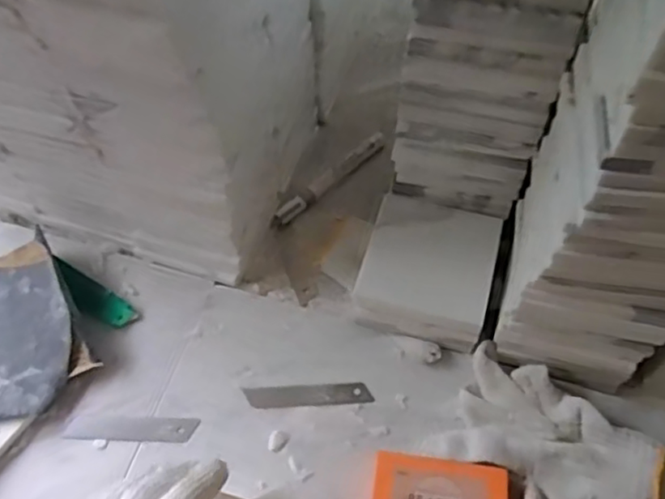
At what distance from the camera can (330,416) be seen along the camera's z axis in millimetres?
505

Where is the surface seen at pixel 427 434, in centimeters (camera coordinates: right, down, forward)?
(7.3, 14.3, 48.8)

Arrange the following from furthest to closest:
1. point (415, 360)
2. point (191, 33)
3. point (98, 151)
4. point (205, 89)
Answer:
point (415, 360) > point (98, 151) > point (205, 89) > point (191, 33)

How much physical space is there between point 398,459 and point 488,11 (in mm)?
307

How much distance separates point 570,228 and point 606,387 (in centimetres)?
24.4

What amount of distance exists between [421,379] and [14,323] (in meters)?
0.344

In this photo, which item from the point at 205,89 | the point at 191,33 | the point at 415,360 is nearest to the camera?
the point at 191,33

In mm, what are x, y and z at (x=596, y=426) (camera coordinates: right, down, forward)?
(196, 131, 468)

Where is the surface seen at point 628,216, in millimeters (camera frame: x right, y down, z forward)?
(145, -16, 309)

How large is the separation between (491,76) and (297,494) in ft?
1.082

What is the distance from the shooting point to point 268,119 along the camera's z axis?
0.526 meters

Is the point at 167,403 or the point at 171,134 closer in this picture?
the point at 171,134

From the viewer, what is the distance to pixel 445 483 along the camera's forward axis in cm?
44.7

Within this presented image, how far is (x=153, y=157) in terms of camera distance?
45.5 cm

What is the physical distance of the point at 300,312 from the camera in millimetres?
559

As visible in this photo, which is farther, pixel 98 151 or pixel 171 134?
pixel 98 151

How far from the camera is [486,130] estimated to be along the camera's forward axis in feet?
1.480

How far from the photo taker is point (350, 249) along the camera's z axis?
577 millimetres

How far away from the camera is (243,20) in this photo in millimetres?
418

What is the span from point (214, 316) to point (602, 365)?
0.317 m

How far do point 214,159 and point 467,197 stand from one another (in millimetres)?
218

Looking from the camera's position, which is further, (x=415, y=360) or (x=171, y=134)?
(x=415, y=360)

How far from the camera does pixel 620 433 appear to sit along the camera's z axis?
1.528 ft
